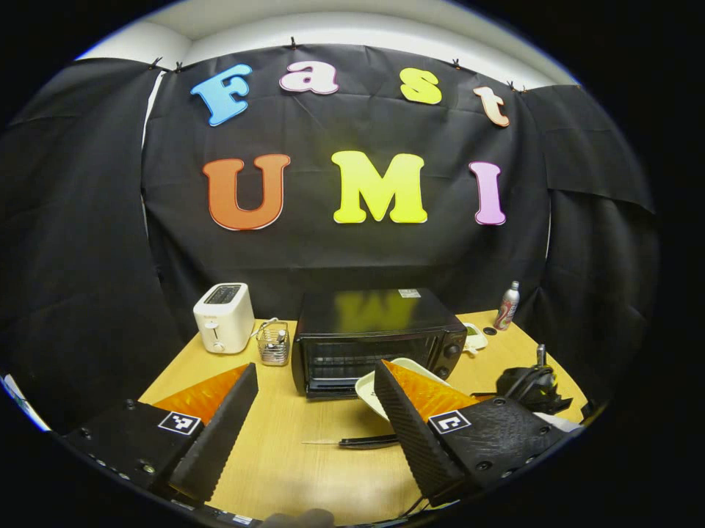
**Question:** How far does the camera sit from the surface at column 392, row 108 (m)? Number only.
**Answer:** 0.745

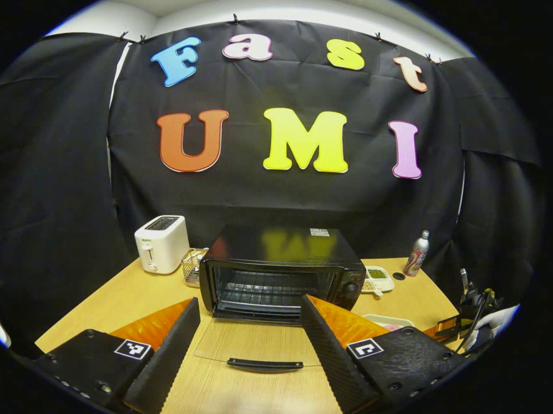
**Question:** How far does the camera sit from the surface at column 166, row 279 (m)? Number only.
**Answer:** 0.532

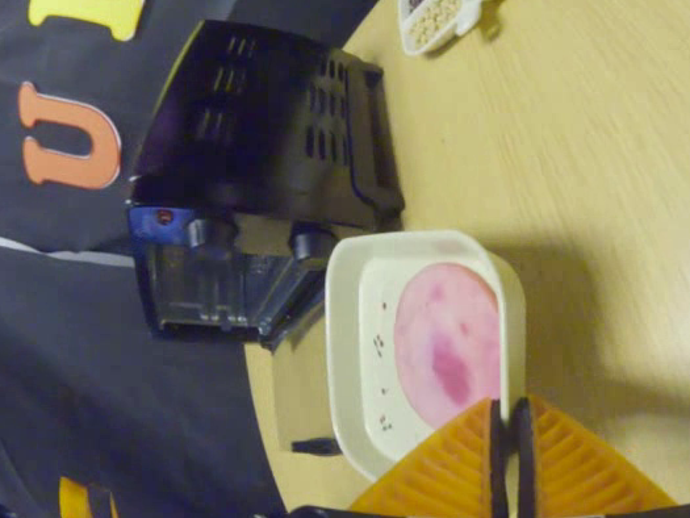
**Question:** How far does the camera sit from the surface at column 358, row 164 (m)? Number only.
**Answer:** 0.310

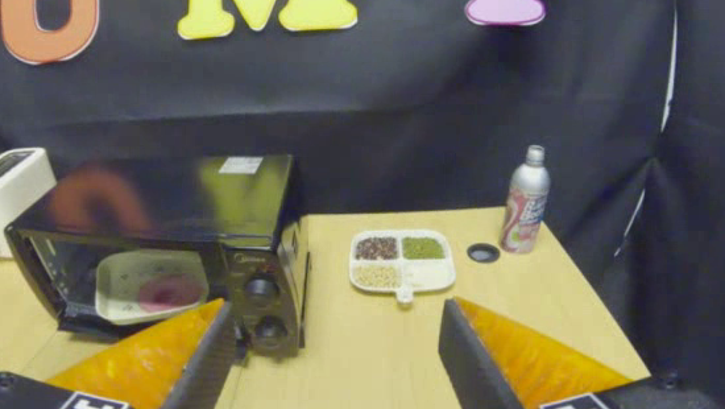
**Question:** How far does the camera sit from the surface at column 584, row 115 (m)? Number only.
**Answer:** 0.806

